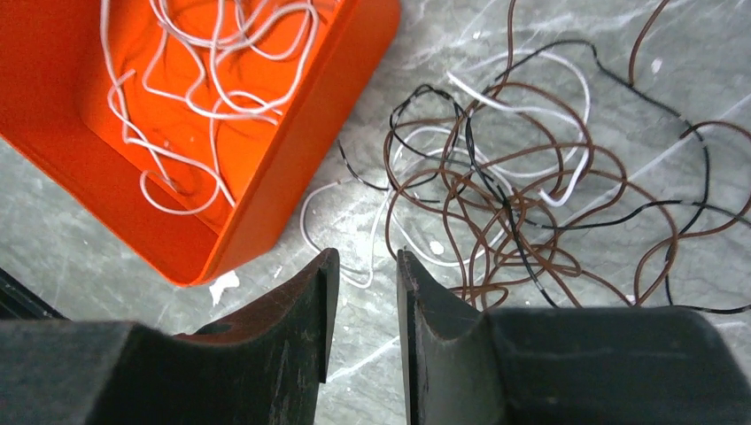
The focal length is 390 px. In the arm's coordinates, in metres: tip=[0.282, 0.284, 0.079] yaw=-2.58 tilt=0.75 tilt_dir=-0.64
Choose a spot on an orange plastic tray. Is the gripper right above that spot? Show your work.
Orange plastic tray: pixel (58, 121)
Going straight down, the gripper lands at: (412, 223)
Gap right in the picture ≈ -0.239 m
Gap up in the picture ≈ 0.058 m
Picture right, in the arm's axes = (cos(yaw), sin(yaw)) = (cos(-2.58), sin(-2.58)) = (-0.846, -0.533)
Picture up, in the arm's axes = (-sin(yaw), cos(yaw)) = (0.533, -0.846)
Move = gap right × picture right + gap up × picture up = -0.239 × (-0.846, -0.533) + 0.058 × (0.533, -0.846) = (0.233, 0.078) m
Goal = tip + move = (0.282, 0.284) + (0.233, 0.078) = (0.515, 0.362) m
Length of the move = √(0.233² + 0.078²) = 0.246 m
Lined up (within 0.02 m)? 0.246 ≥ 0.02, so no
